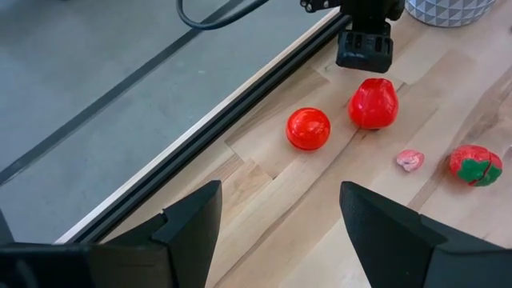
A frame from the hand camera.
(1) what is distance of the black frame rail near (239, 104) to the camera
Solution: 366 millimetres
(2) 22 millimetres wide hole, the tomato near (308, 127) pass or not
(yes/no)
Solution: no
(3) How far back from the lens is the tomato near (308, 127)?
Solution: 308 millimetres
